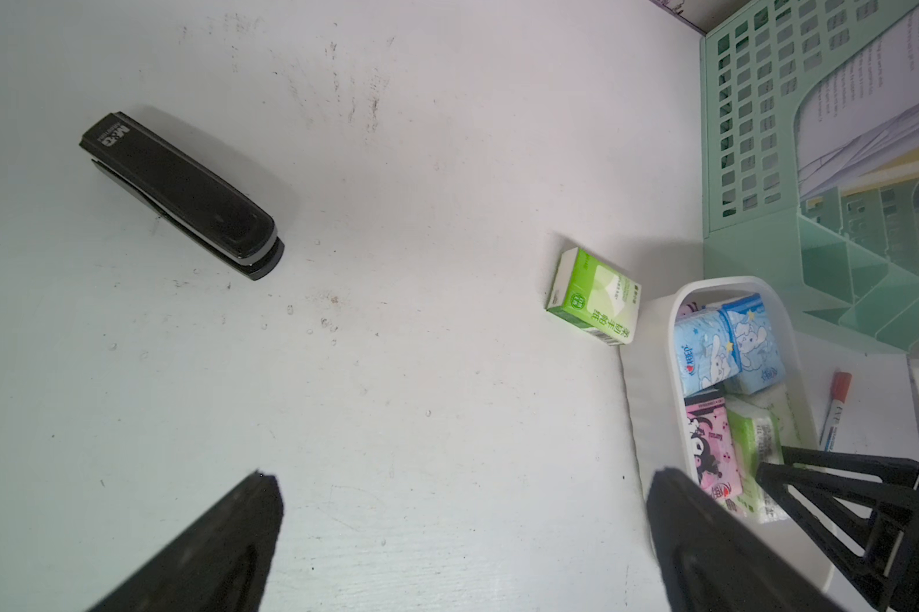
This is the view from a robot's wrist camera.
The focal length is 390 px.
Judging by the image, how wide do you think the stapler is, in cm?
3.2 cm
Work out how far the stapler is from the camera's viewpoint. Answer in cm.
20.4 cm
